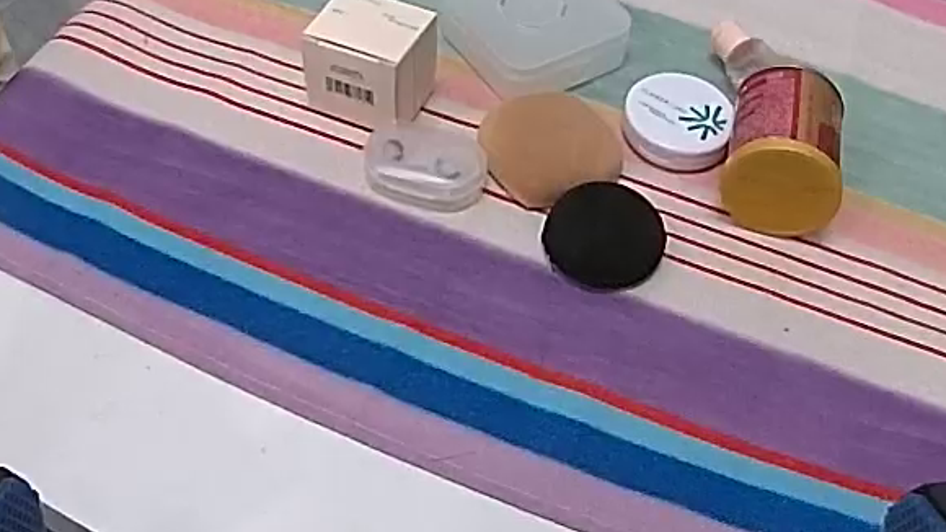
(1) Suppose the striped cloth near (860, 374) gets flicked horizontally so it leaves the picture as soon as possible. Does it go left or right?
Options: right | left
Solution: right
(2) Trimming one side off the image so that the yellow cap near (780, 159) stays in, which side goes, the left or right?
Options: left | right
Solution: left
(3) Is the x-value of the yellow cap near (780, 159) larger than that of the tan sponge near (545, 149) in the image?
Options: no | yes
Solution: yes
